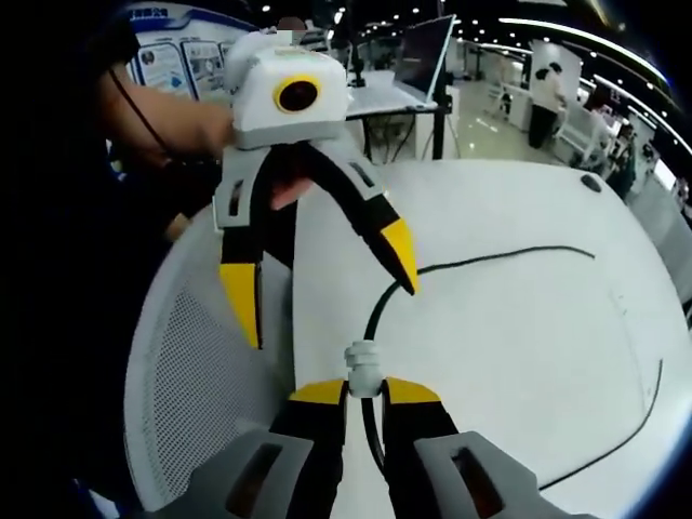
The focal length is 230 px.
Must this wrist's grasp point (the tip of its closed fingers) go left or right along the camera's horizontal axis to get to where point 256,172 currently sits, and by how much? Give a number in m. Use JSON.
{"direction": "left", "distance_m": 0.066}

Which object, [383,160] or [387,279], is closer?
[387,279]

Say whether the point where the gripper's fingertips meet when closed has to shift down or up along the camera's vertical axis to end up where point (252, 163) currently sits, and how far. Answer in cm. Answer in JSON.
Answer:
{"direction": "up", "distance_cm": 12.9}

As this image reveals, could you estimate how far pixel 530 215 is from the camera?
36.7 centimetres

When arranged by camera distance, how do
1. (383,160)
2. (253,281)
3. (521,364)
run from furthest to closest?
1. (383,160)
2. (521,364)
3. (253,281)

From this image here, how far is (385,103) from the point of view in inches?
16.64

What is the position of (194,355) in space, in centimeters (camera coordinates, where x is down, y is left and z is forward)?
(9.2, 17.1, 18.6)

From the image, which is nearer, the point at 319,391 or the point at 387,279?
the point at 319,391

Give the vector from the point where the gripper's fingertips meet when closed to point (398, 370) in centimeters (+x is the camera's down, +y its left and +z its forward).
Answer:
(5.5, -4.5, 11.5)

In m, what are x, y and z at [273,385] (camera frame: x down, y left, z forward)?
(0.147, 0.103, 0.247)

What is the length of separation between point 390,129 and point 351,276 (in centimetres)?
246.6

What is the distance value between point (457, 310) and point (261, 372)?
26.3cm

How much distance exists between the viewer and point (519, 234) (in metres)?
0.340

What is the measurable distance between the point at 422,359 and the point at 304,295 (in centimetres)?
17.9

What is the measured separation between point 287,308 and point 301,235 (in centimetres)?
13.7

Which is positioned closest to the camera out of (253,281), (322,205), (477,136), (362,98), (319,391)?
(319,391)

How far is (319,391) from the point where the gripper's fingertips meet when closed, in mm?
44

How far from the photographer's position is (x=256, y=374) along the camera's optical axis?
0.789ft

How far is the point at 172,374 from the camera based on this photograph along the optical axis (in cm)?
15.5

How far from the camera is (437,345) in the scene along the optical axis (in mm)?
252

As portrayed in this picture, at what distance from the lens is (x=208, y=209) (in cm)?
23.7

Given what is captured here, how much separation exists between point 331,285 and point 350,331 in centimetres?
7.4

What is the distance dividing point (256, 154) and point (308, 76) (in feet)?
0.203

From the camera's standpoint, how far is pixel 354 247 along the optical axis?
1.180 feet

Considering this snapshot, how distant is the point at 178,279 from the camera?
194 mm

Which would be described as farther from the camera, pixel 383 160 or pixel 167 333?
pixel 383 160

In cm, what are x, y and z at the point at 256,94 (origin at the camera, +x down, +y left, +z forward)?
(-9.3, 5.3, 8.8)
